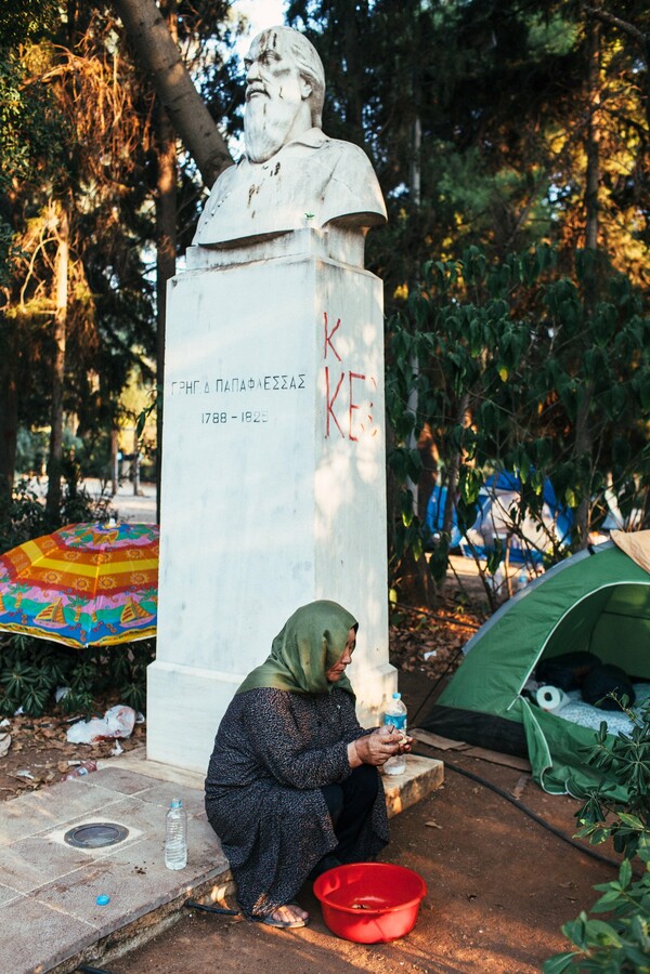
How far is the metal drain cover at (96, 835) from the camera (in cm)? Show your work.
Opposite edges: (64, 838), (128, 833)
Physical size ≈ 26.4 cm
Size in pixels = √((128 − 64)² + (838 − 833)²) = 64 px
Focal length ≈ 910 px
Distance from the camera = focal length × physical size ÷ size in pixels = 910 × 26.4 ÷ 64 = 375.4 cm
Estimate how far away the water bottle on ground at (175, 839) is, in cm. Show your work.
Opposite edges: (176, 799), (175, 871)
Physical size ≈ 27.0 cm
Size in pixels = √((176 − 175)² + (871 − 799)²) = 72 px
Distance from the camera = focal length × physical size ÷ size in pixels = 910 × 27.0 ÷ 72 = 341.2 cm
